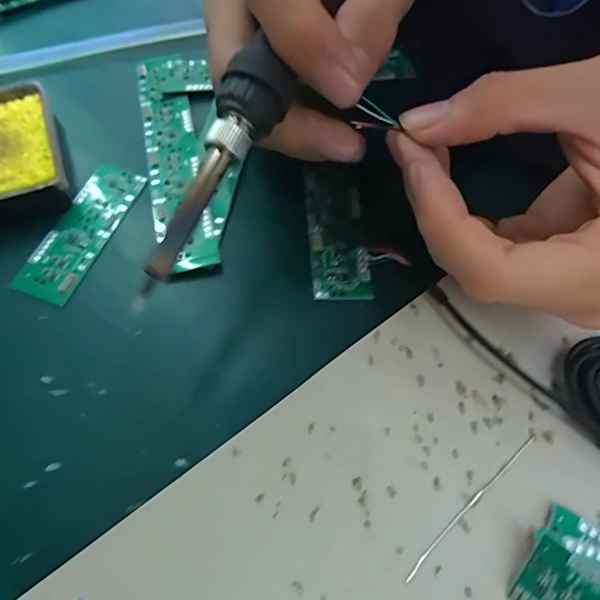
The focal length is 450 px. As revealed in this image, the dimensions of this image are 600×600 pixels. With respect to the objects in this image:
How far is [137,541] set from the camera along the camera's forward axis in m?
0.146

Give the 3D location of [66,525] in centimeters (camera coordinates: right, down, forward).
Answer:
(-7.5, 7.3, 14.7)

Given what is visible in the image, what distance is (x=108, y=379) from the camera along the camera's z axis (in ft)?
0.557

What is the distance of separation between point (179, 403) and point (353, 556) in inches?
3.12

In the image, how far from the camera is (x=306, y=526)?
15.1 centimetres

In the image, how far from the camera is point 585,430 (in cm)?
17.3

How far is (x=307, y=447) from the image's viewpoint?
0.162 metres

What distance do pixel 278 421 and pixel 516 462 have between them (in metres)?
0.087

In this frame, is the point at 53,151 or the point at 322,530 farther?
the point at 53,151

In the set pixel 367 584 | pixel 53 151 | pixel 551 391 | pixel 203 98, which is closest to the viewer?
pixel 367 584

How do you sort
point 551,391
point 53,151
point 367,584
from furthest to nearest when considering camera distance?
1. point 53,151
2. point 551,391
3. point 367,584

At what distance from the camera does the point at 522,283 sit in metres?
0.131

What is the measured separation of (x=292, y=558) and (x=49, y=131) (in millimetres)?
206

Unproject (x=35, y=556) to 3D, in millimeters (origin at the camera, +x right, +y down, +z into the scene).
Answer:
(-83, 80, 143)

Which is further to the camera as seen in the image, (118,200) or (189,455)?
(118,200)

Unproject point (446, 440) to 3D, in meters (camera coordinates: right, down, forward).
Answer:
(0.054, 0.051, 0.167)

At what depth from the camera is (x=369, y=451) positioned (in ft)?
0.534

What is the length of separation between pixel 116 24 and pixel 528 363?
0.642 meters

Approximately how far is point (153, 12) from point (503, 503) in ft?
2.376

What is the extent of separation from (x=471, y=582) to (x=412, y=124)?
0.503 feet

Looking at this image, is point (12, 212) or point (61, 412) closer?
point (61, 412)

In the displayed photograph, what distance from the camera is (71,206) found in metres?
0.203

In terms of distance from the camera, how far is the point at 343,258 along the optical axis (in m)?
0.200
